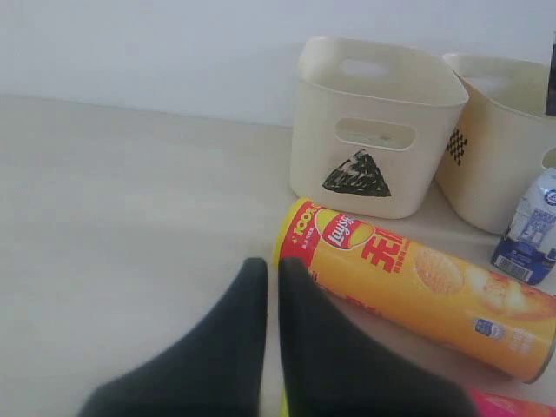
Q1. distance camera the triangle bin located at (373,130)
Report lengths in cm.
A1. The range from the camera to the triangle bin located at (373,130) is 53.5 cm.

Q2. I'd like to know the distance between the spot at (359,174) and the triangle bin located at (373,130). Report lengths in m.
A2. A string stretched from the spot at (359,174) to the triangle bin located at (373,130) would measure 0.097 m.

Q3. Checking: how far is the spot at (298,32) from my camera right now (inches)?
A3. The camera sees the spot at (298,32) at a depth of 23.8 in.

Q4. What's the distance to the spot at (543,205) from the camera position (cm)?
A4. The spot at (543,205) appears at a camera distance of 37.0 cm.

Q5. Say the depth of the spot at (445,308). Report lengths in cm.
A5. The spot at (445,308) appears at a camera distance of 31.6 cm.

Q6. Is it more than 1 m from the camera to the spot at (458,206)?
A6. no

